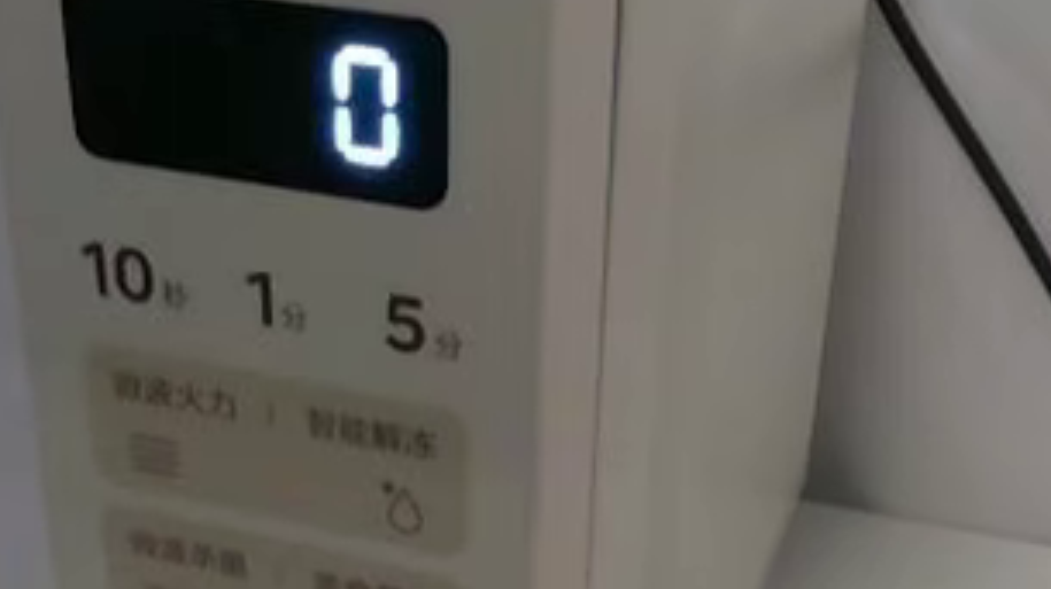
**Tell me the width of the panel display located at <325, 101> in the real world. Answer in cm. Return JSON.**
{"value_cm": 2.4}

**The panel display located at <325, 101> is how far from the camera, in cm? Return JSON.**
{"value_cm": 16.8}

